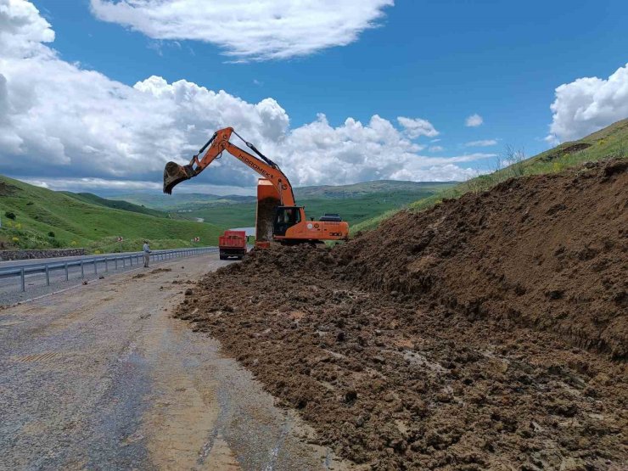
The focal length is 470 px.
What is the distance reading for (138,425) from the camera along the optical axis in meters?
4.78

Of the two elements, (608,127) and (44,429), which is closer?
(44,429)

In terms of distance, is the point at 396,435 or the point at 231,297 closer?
the point at 396,435

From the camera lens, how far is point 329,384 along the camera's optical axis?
5.86 meters

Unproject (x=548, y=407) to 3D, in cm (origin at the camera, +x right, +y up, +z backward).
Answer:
(244, -179, -487)

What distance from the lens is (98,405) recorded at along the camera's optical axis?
209 inches

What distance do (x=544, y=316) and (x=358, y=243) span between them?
31.2 ft

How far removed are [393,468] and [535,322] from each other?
13.5 feet

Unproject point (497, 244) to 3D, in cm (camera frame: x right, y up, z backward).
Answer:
(358, -18, -912)

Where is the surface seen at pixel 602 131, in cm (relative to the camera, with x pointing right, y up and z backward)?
(1451, 526, -2358)

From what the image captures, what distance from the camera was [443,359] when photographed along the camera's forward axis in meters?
6.50

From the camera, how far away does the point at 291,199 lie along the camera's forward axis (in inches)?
910

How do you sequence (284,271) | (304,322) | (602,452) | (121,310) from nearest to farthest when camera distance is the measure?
(602,452) < (304,322) < (121,310) < (284,271)

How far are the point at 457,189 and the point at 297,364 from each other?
1265 cm

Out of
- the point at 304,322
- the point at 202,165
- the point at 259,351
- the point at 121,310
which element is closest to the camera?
the point at 259,351

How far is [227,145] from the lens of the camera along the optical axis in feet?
74.9

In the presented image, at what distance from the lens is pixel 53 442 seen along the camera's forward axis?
4.38 metres

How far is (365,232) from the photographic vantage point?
19719 mm

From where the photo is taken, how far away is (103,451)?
421 centimetres

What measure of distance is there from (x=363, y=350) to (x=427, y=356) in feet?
3.13

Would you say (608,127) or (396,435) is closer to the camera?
(396,435)

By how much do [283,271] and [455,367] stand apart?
10212 millimetres

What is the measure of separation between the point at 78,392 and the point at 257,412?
2.31 meters
